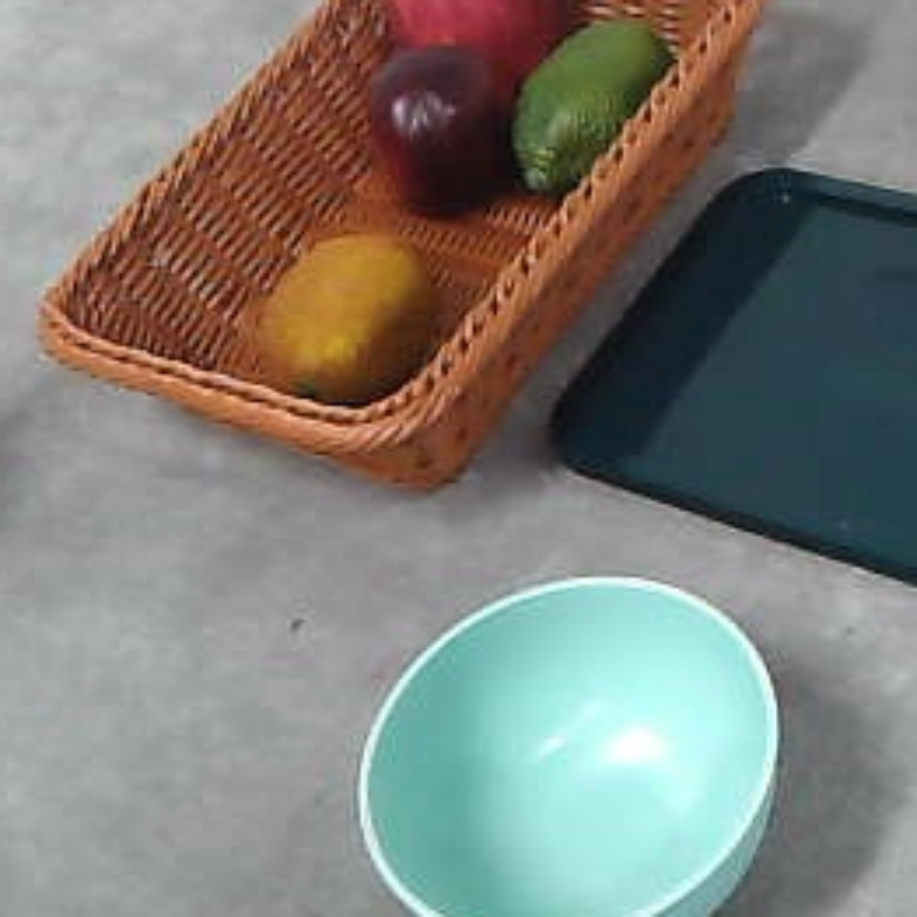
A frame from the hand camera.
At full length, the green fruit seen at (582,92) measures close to 2.9 inches.
